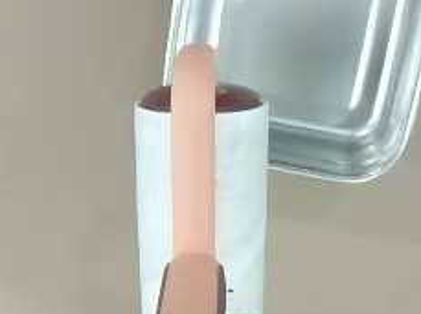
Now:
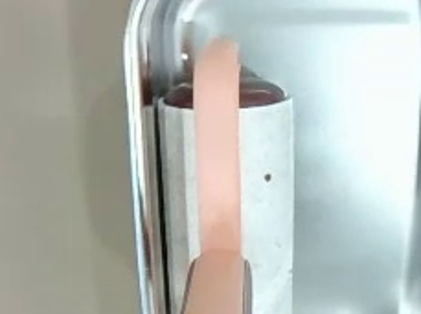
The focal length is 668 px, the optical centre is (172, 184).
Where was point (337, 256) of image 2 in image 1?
[314, 41]
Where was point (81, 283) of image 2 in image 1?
[140, 28]
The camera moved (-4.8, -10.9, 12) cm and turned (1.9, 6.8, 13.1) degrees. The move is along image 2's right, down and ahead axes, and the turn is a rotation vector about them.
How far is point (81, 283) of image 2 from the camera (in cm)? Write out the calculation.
In image 1: (140, 28)
Lens distortion: small
Corrected for the turn = (140, 28) rotated by (-1.9, -6.8, -13.1) degrees = (28, 69)
Disparity in y = 69 - 283 = -214 px
Pixels from centre = 69 - 184 = -115 px
Depth = (focal length × move down - pixels from centre × move ahead) / disparity = (668 × (-10.9) - (-115) × 12) / (-214) = (-7281.2 - (-1380)) / (-214) = -5901.2 / (-214) = 27.6 cm
